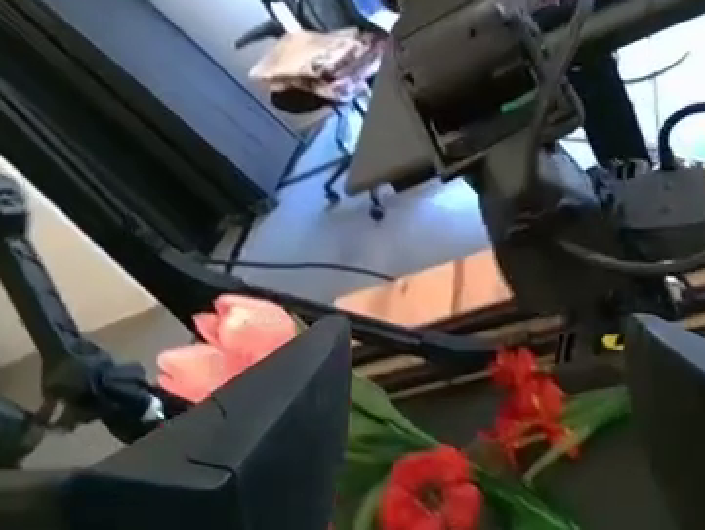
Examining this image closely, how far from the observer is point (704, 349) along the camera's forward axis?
0.084 metres

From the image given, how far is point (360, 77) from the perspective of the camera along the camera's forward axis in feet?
7.843

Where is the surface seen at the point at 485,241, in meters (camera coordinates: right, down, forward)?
(0.466, -0.081, 2.160)

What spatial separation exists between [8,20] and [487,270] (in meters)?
2.831

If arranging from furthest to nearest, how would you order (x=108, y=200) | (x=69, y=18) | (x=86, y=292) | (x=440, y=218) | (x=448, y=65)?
(x=86, y=292), (x=69, y=18), (x=440, y=218), (x=108, y=200), (x=448, y=65)

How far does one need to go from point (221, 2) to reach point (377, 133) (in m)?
2.545

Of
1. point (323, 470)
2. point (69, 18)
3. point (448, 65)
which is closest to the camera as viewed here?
point (323, 470)

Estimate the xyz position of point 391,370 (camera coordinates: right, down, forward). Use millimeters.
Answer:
(46, 117, 711)

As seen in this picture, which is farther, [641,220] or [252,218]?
[252,218]

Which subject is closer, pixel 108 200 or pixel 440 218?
pixel 108 200

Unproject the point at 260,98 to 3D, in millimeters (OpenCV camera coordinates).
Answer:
(-499, -928, 3578)

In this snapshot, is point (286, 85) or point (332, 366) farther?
point (286, 85)

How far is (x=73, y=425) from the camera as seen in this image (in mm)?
830

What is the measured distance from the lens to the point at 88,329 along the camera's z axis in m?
3.510

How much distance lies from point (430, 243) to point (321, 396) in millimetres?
2285

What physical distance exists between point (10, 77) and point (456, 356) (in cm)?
292.8

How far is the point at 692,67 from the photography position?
2185 mm

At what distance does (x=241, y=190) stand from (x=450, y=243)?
1459 millimetres

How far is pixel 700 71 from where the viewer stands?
214.7 cm

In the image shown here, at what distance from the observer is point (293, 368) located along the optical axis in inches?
3.25

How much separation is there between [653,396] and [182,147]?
3315 mm

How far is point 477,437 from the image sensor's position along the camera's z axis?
1.976 feet

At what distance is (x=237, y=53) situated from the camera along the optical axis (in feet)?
11.200
